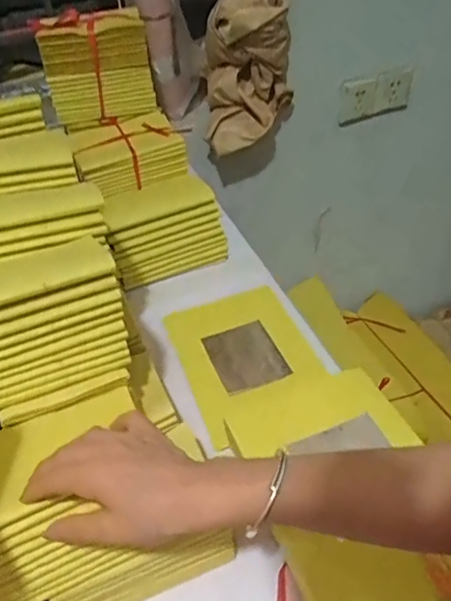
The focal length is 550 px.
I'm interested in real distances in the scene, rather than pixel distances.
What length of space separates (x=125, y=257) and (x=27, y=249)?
0.824 ft

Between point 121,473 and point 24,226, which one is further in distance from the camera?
point 24,226

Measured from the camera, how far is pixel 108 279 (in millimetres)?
472

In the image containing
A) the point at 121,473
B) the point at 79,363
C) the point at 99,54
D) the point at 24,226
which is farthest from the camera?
the point at 99,54

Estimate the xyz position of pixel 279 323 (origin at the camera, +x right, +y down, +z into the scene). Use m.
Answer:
(0.071, 0.031, 0.735)

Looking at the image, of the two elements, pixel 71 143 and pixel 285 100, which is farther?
pixel 285 100

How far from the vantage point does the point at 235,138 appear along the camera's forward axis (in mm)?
1082

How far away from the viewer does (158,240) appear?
79.5 centimetres

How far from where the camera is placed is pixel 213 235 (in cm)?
81.6

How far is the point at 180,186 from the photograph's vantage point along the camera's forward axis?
84.2cm

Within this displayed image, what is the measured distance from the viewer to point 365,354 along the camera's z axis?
1.333 meters

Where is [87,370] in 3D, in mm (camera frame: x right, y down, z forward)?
(-127, 64, 503)

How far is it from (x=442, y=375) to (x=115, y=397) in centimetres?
113.3

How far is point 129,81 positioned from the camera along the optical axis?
888 millimetres

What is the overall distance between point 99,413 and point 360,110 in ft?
3.183

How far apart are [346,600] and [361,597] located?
0.041 feet

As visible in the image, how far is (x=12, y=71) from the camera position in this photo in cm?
123.1

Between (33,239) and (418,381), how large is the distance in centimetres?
111.3

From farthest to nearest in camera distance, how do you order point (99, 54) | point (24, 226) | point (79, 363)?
point (99, 54) → point (24, 226) → point (79, 363)

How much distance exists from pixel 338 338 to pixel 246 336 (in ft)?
2.157

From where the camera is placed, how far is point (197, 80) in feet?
3.456

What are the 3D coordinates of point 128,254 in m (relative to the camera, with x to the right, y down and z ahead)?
(-0.140, -0.065, 0.796)

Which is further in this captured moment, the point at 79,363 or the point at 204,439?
the point at 204,439
